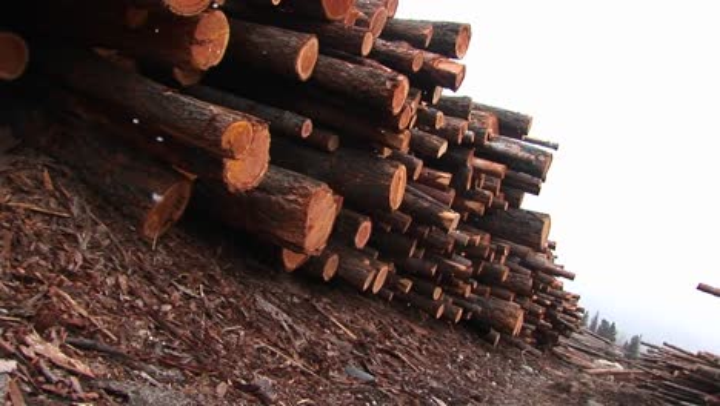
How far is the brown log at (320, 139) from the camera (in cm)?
631.8
